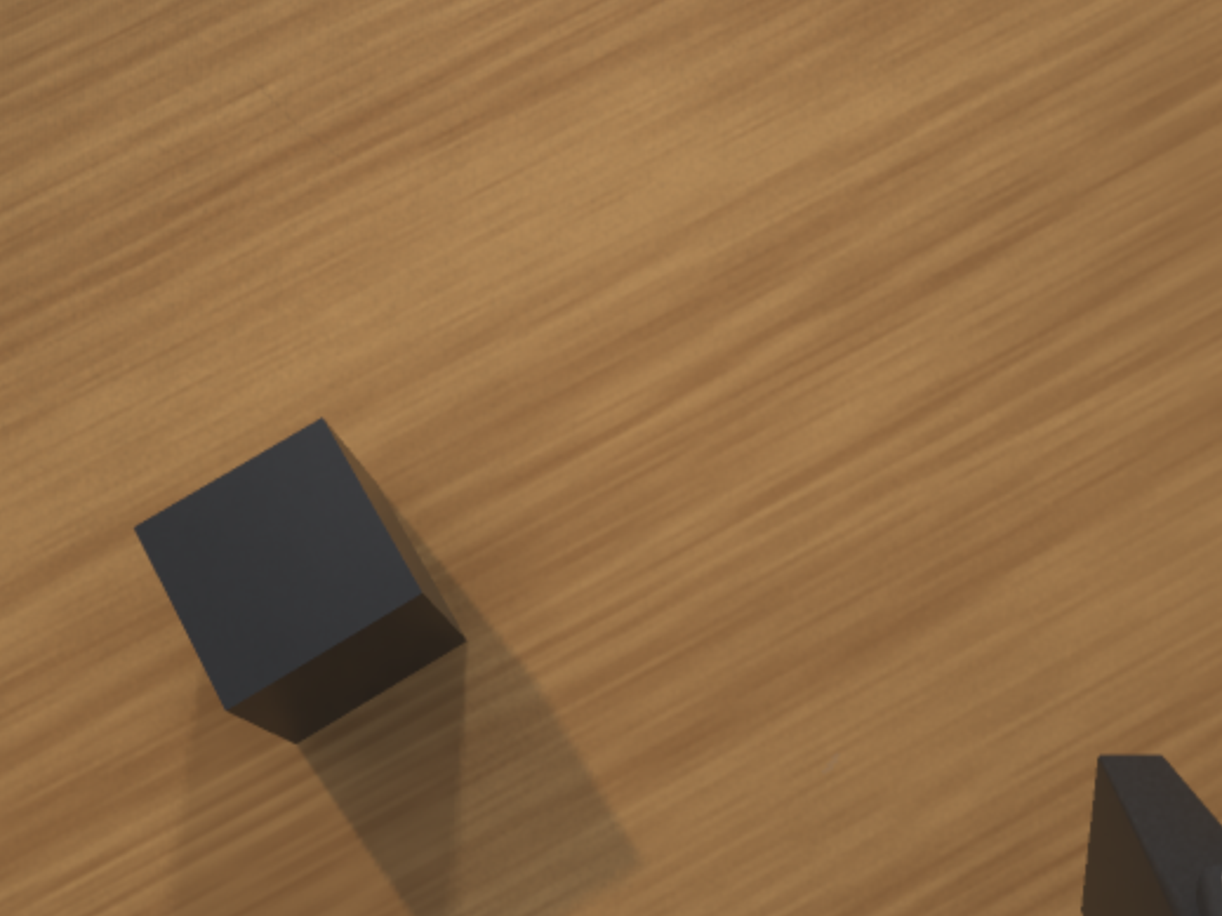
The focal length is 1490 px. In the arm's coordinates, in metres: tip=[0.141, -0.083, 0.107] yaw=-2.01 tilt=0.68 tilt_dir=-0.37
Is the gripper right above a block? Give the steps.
Block: pixel (297, 585)
Going straight down, the gripper lands at: (609, 878)
Gap right in the picture ≈ -0.038 m
Gap up in the picture ≈ 0.035 m
Picture right, in the arm's axes = (cos(yaw), sin(yaw)) = (cos(-2.01), sin(-2.01)) = (-0.425, -0.905)
Picture up, in the arm's axes = (-sin(yaw), cos(yaw)) = (0.905, -0.425)
Move = gap right × picture right + gap up × picture up = -0.038 × (-0.425, -0.905) + 0.035 × (0.905, -0.425) = (0.048, 0.020) m
Target = tip + move = (0.141, -0.083) + (0.048, 0.020) = (0.189, -0.063) m
Length of the move = √(0.048² + 0.020²) = 0.052 m
Lined up (within 0.02 m)? 0.052 ≥ 0.02, so no
